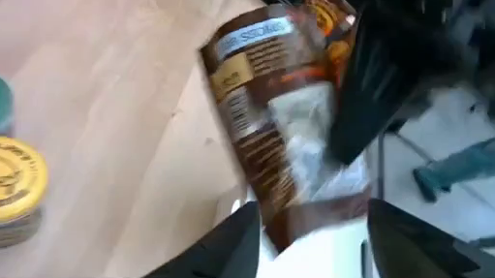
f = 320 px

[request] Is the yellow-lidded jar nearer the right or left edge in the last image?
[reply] Left.
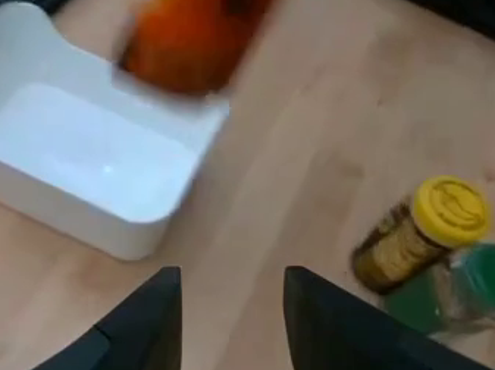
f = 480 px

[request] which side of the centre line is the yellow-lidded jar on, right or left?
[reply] Right.
